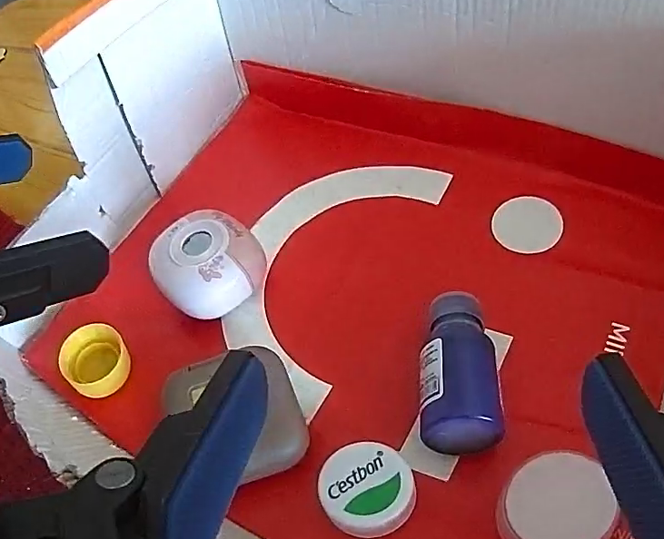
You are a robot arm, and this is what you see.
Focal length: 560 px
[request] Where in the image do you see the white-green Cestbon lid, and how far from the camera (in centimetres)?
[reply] (367, 489), 16.0 centimetres
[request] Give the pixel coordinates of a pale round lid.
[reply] (558, 507)
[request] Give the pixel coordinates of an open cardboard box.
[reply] (517, 20)
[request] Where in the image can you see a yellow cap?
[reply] (92, 357)
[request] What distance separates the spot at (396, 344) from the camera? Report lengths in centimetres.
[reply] ~20.4 centimetres
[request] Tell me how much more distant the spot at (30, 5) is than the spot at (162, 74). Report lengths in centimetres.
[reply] ~26.3 centimetres
